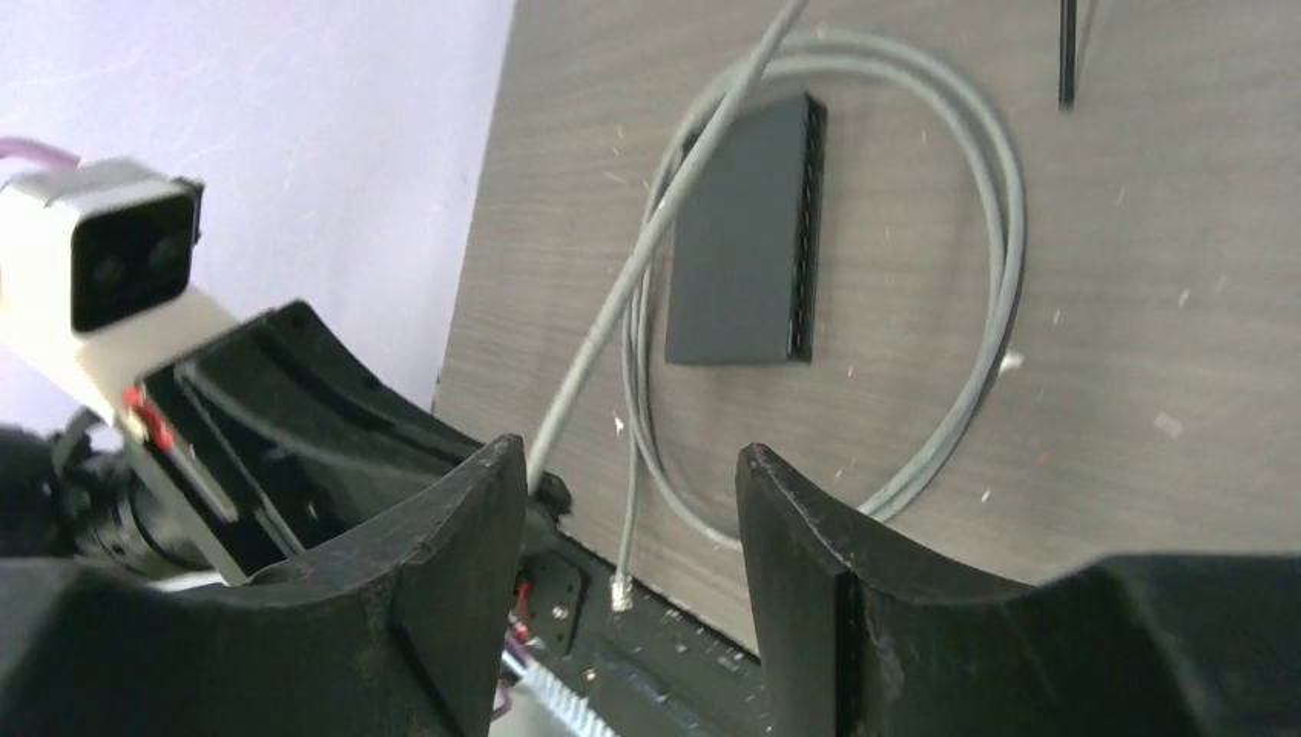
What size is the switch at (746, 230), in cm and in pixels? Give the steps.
Actual size ≈ 16.2 cm
Edges: (737, 365), (755, 108)
Apparent size = √((755 - 737)² + (365 - 108)²) = 258 px
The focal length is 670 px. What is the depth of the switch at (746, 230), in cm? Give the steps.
Distance from the camera = focal length · actual size / apparent size = 670 · 16.2 / 258 = 42.1 cm
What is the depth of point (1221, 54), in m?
0.26
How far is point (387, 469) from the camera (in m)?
0.21
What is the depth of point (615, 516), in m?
0.49
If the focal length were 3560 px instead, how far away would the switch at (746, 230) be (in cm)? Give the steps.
Distance from the camera = focal length · actual size / apparent size = 3560 · 16.2 / 258 = 223.5 cm
